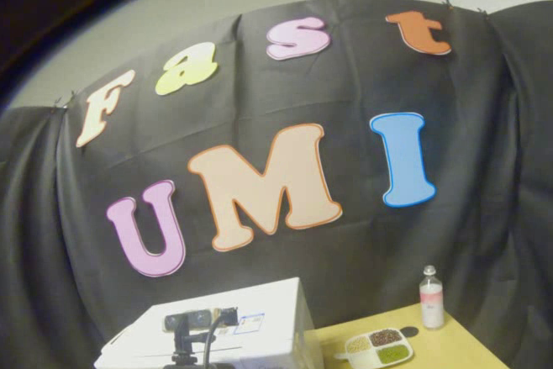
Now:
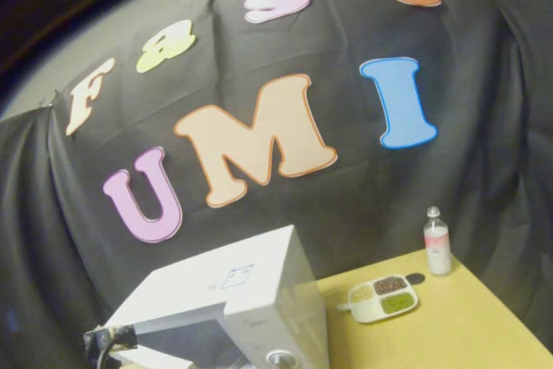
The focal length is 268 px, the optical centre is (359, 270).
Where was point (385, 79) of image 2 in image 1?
[392, 135]
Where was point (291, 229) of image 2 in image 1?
[296, 280]
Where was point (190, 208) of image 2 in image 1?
[194, 249]
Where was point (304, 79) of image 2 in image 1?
[317, 129]
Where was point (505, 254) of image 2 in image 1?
[493, 307]
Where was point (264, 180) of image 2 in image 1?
[270, 229]
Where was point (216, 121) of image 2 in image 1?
[229, 163]
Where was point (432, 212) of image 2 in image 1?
[428, 270]
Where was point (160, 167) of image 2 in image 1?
[168, 202]
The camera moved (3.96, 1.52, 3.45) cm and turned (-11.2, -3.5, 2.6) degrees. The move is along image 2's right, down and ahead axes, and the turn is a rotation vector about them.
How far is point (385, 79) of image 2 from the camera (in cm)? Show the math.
Same point in image 1: (392, 135)
Lens distortion: too large to triangulate
Estimated depth ~ 51.2 cm
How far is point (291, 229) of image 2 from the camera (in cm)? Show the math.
Same point in image 1: (296, 280)
Lens distortion: too large to triangulate
Estimated depth ~ 54.5 cm
